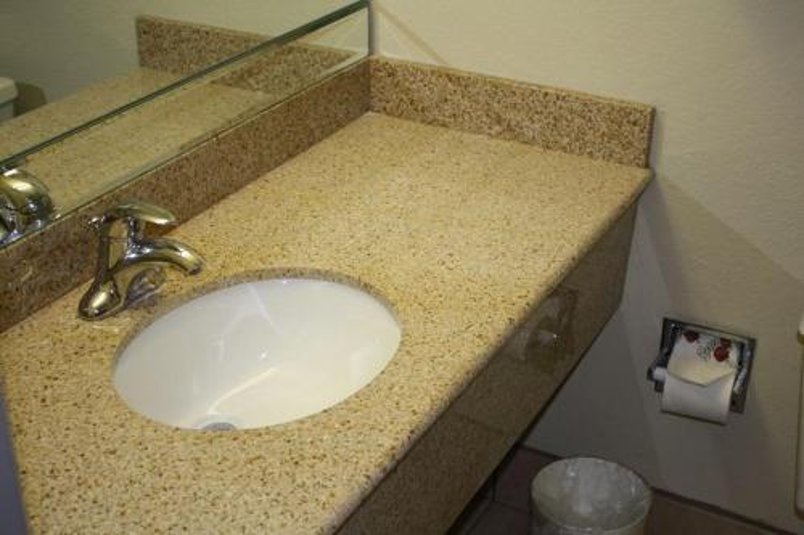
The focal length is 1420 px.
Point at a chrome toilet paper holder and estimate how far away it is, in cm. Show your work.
Position in the image: (735, 339)
Endpoints: (660, 346), (750, 371)
Apparent size = √((750 − 660)² + (371 − 346)²) = 93 px
Actual size ≈ 14.4 cm
Depth = focal length × actual size ÷ apparent size = 1420 × 14.4 ÷ 93 = 219.9 cm
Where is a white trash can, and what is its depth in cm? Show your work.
Position in the image: (589, 498)
Endpoints: (531, 497), (650, 500)
Apparent size = √((650 − 531)² + (500 − 497)²) = 119 px
Actual size ≈ 19.6 cm
Depth = focal length × actual size ÷ apparent size = 1420 × 19.6 ÷ 119 = 233.9 cm
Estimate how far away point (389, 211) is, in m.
1.970
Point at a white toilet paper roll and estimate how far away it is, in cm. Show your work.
Position in the image: (698, 397)
Endpoints: (661, 396), (730, 400)
Apparent size = √((730 − 661)² + (400 − 396)²) = 69 px
Actual size ≈ 10.4 cm
Depth = focal length × actual size ÷ apparent size = 1420 × 10.4 ÷ 69 = 214.0 cm
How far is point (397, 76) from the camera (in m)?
2.230
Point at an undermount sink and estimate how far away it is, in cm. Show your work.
Position in the image: (256, 355)
Endpoints: (114, 384), (397, 326)
Apparent size = √((397 − 114)² + (384 − 326)²) = 289 px
Actual size ≈ 37.3 cm
Depth = focal length × actual size ÷ apparent size = 1420 × 37.3 ÷ 289 = 183.3 cm
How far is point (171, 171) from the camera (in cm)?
192.1
